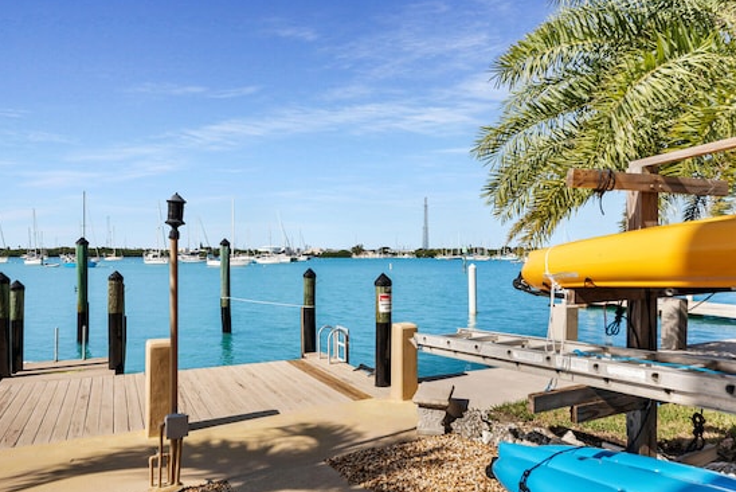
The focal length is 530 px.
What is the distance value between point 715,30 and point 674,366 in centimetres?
677

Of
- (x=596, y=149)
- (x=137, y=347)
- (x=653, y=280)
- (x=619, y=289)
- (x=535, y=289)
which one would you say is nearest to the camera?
(x=653, y=280)

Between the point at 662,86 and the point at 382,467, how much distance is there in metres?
6.12

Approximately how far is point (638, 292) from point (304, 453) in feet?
13.8

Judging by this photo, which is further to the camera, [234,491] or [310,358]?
[310,358]

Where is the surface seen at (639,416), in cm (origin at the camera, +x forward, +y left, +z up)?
(525, -269, -168)

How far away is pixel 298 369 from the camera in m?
11.4

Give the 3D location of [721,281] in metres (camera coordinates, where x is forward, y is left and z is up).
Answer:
(3.97, -2.63, -0.27)

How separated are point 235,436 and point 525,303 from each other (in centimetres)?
4635

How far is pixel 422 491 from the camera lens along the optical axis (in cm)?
529

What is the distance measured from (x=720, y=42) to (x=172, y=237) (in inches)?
334

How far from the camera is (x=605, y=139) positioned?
7.86 meters

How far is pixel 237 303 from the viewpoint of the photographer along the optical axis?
159ft

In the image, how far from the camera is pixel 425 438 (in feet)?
22.7

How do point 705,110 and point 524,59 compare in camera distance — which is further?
point 524,59

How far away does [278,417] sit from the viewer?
7908 millimetres

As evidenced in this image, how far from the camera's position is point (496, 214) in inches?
419

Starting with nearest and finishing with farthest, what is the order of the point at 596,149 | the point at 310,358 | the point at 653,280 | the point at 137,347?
the point at 653,280 → the point at 596,149 → the point at 310,358 → the point at 137,347

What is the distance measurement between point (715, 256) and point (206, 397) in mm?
7885

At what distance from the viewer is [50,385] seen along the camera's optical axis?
980 centimetres

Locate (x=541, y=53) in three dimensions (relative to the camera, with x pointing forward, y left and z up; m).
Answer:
(9.10, -2.97, 3.30)

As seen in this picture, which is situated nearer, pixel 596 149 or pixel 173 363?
pixel 173 363

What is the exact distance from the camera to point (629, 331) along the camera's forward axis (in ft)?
17.6
